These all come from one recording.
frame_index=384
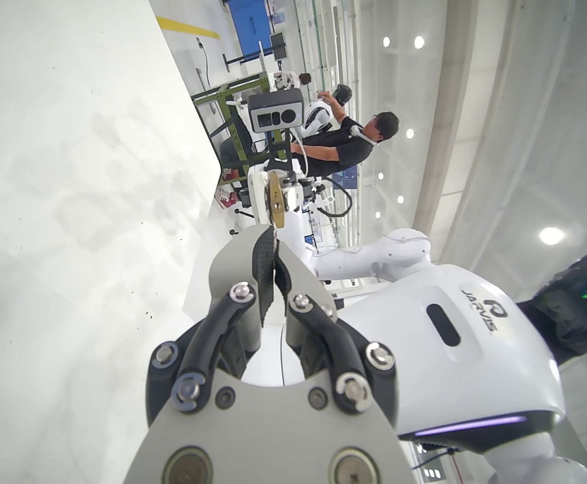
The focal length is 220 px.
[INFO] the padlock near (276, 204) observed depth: 21 cm
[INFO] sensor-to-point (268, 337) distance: 41 cm
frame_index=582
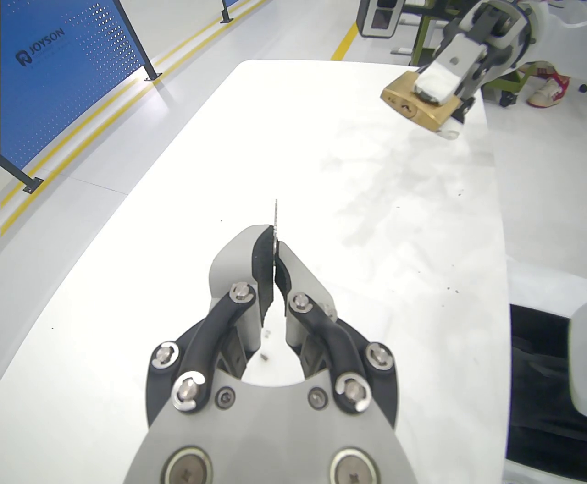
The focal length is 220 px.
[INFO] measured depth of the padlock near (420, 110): 13 cm
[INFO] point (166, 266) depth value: 31 cm
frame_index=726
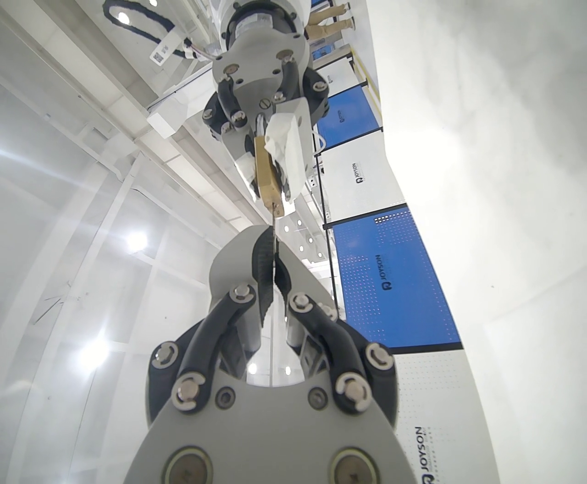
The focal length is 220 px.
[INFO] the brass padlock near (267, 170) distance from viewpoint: 12 cm
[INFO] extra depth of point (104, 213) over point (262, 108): 332 cm
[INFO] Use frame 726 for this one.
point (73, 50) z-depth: 276 cm
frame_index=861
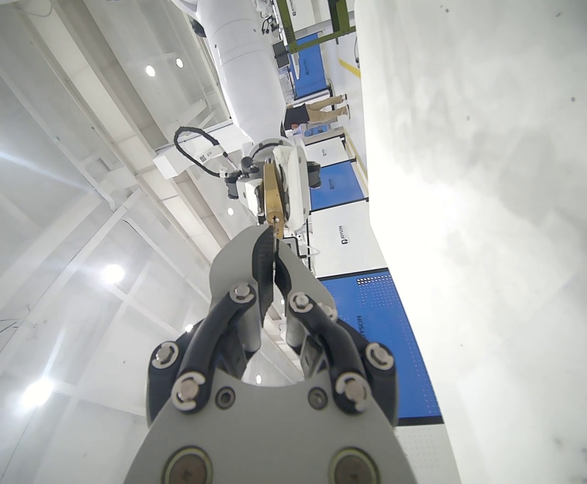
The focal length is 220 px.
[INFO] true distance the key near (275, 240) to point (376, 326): 235 cm
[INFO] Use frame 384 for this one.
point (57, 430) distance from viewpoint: 15 cm
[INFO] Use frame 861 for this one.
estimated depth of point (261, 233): 12 cm
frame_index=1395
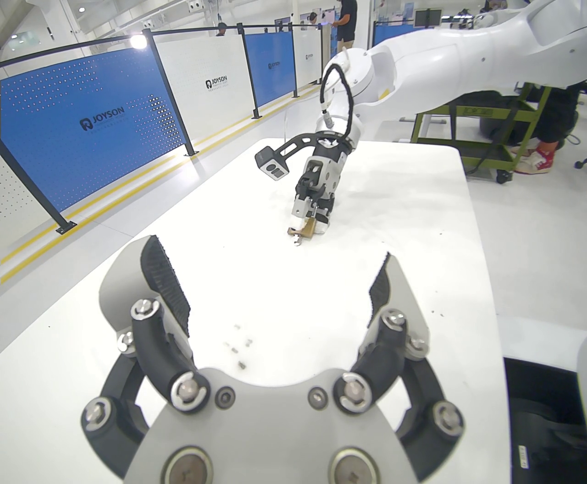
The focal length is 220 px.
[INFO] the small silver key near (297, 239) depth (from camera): 37 cm
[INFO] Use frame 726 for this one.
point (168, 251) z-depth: 437 cm
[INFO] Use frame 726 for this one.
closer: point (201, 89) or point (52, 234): point (52, 234)
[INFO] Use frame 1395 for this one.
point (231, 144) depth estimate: 257 cm
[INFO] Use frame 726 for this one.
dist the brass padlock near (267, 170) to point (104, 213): 440 cm
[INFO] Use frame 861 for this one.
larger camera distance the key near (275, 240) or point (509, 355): point (509, 355)
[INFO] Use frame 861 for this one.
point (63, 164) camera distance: 253 cm
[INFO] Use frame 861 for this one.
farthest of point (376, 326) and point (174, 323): point (174, 323)
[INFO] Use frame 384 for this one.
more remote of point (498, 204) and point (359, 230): point (359, 230)
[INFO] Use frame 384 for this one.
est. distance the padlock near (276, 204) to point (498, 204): 410 cm
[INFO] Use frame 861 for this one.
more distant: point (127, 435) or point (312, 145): point (312, 145)
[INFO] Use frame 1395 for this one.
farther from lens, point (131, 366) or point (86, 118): point (86, 118)
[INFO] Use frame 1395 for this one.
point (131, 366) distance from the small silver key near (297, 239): 31 cm
